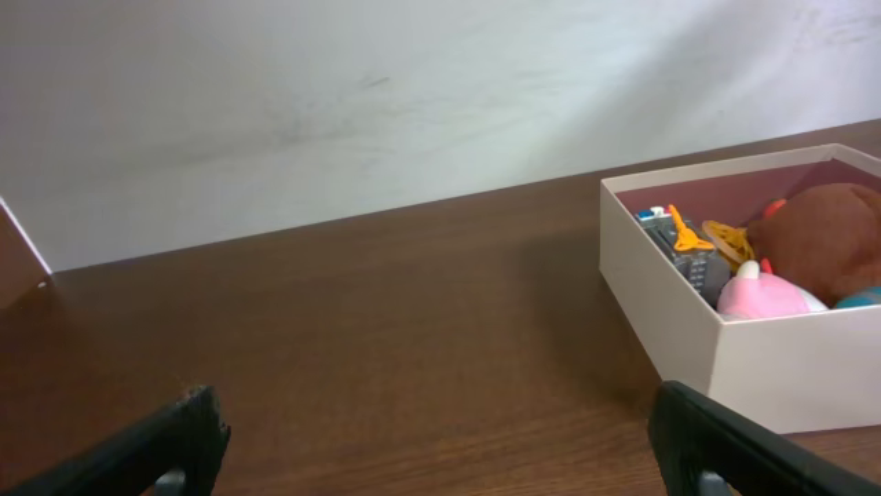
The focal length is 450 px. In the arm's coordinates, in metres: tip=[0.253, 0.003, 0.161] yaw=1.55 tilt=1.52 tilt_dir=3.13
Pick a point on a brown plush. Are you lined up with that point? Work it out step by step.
Brown plush: at (818, 239)
Where the gripper would land if lowered vertically: below the picture
Gap right in the picture ≈ 0.241 m
Gap up in the picture ≈ 0.200 m
Picture right, in the arm's axes = (cos(yaw), sin(yaw)) = (cos(1.55), sin(1.55)) = (0.021, 1.000)
Picture up, in the arm's axes = (-sin(yaw), cos(yaw)) = (-1.000, 0.021)
Move = gap right × picture right + gap up × picture up = 0.241 × (0.021, 1.000) + 0.200 × (-1.000, 0.021) = (-0.195, 0.245) m
Target = tip + move = (0.253, 0.003) + (-0.195, 0.245) = (0.058, 0.248) m
Length of the move = √((-0.195)² + 0.245²) = 0.313 m
Lined up (within 0.02 m)? 0.313 ≥ 0.02, so no
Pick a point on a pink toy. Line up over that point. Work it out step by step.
Pink toy: at (760, 296)
Where the gripper would land if lowered vertically: below the picture
Gap right in the picture ≈ 0.186 m
Gap up in the picture ≈ 0.166 m
Picture right, in the arm's axes = (cos(yaw), sin(yaw)) = (cos(1.55), sin(1.55)) = (0.021, 1.000)
Picture up, in the arm's axes = (-sin(yaw), cos(yaw)) = (-1.000, 0.021)
Move = gap right × picture right + gap up × picture up = 0.186 × (0.021, 1.000) + 0.166 × (-1.000, 0.021) = (-0.162, 0.189) m
Target = tip + move = (0.253, 0.003) + (-0.162, 0.189) = (0.091, 0.192) m
Length of the move = √((-0.162)² + 0.189²) = 0.249 m
Lined up before the move (within 0.02 m)? 0.249 ≥ 0.02, so no
